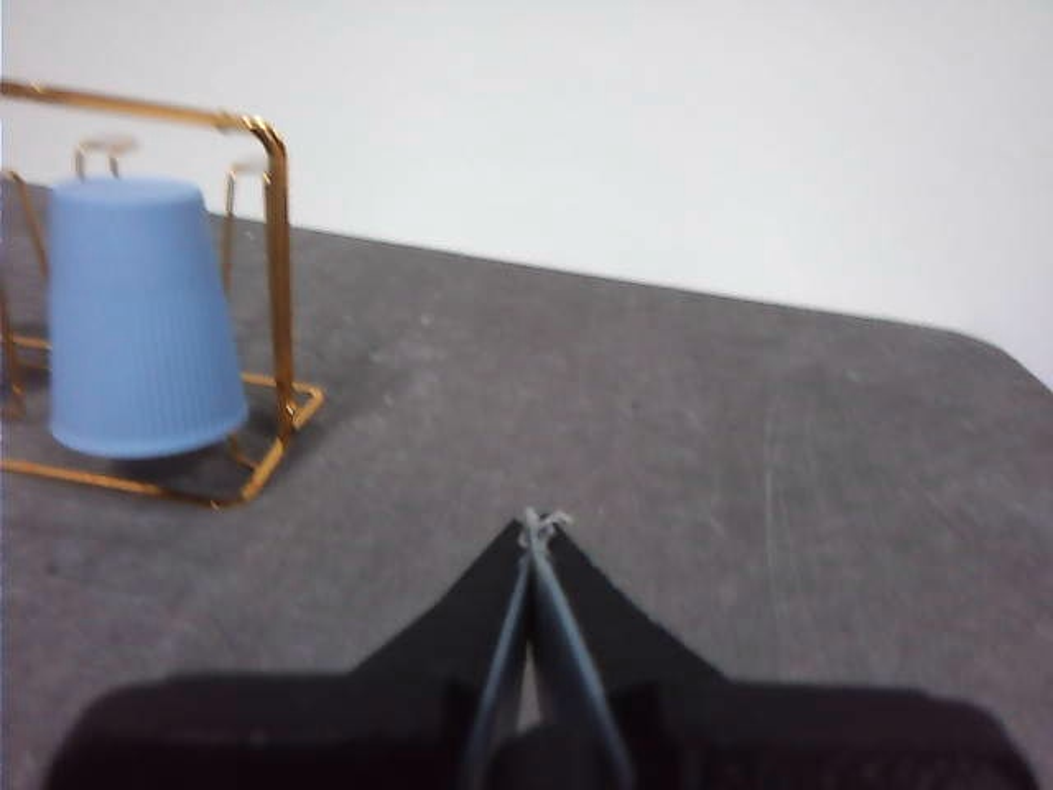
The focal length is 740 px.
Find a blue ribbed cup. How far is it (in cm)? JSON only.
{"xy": [143, 354], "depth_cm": 30.3}
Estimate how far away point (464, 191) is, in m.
0.742
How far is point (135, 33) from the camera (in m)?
0.693
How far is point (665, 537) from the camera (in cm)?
38.6
